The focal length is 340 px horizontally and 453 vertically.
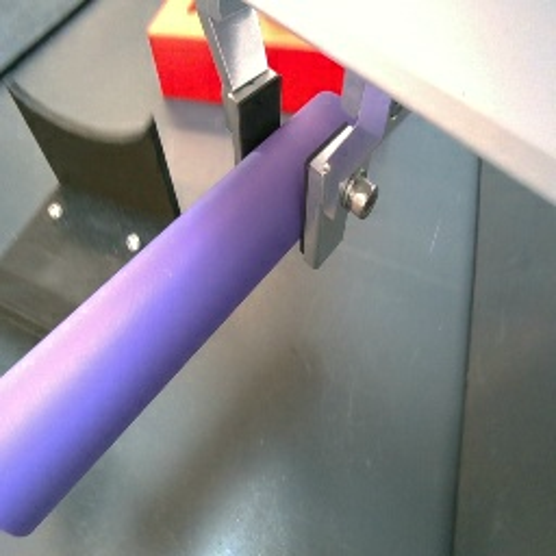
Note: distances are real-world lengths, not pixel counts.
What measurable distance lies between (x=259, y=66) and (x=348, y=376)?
0.140m

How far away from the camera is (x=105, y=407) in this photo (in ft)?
0.320

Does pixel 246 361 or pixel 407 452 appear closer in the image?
pixel 407 452

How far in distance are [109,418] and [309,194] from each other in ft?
0.269

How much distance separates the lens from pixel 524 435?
0.157 metres

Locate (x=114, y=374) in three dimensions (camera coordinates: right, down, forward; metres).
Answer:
(-0.046, 0.021, 0.098)

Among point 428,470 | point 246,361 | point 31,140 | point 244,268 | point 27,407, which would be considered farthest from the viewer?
point 31,140

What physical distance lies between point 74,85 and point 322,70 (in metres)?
0.271

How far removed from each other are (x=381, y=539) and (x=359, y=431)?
0.134 ft

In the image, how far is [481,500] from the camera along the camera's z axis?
0.517 ft

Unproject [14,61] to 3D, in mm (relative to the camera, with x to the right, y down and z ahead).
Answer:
(-298, -187, 388)

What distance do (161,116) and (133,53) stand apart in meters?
0.109

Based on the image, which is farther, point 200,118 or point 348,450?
point 200,118

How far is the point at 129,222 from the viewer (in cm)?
26.1

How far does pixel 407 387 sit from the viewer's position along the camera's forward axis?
200 millimetres

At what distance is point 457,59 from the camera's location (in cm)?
5.1

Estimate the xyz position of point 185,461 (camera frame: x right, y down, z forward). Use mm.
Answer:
(-48, 77, 189)

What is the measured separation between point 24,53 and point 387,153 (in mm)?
424

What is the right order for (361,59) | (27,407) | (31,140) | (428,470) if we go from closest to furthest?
1. (361,59)
2. (27,407)
3. (428,470)
4. (31,140)

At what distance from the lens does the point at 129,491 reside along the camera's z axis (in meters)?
0.183

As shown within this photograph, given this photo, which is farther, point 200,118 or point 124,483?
point 200,118

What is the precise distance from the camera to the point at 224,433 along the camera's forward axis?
7.65 inches

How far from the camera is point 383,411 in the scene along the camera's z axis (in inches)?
7.67
